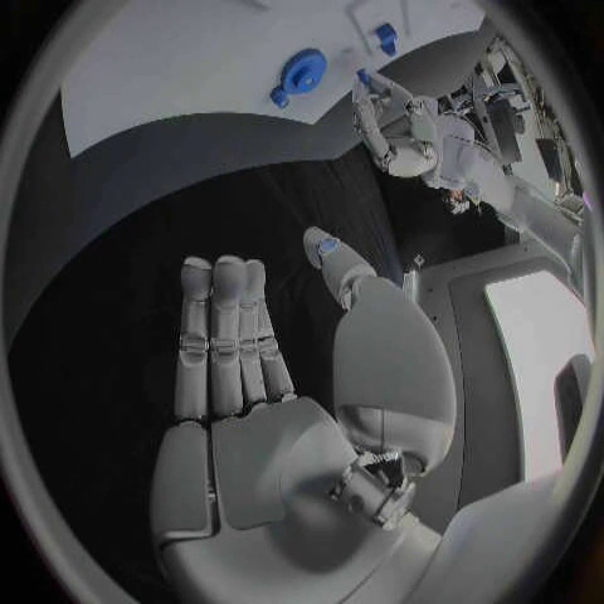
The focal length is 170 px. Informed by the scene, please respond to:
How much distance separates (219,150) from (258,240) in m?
0.49

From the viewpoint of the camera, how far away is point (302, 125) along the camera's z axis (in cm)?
28.5

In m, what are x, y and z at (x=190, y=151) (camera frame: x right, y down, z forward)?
(-0.146, -0.164, 0.170)

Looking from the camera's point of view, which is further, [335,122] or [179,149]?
[335,122]

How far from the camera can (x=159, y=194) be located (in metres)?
0.19

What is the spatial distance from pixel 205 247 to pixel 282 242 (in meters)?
0.37

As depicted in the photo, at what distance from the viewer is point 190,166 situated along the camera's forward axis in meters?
0.20

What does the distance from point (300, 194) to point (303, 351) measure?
71.9 cm

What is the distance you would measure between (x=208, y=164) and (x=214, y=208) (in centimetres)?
40.8

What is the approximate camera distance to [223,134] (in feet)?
0.61

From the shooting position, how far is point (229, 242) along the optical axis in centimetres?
61.2

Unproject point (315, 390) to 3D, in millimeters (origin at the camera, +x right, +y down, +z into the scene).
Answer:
(88, 347, 776)

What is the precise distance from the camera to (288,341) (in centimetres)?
72.4

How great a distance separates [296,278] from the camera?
81.8 cm

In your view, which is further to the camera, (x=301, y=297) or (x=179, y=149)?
(x=301, y=297)

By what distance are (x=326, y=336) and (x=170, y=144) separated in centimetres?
87.4

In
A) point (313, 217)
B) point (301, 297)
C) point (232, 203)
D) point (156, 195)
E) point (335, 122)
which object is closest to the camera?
point (156, 195)

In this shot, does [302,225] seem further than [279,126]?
Yes

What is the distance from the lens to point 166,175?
17.3 cm

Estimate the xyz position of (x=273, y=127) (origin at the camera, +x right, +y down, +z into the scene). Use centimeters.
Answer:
(-4.2, -25.2, 24.5)

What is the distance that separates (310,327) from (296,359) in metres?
0.15

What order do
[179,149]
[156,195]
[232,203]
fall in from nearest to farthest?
[179,149] < [156,195] < [232,203]

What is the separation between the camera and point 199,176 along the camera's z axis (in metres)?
0.24
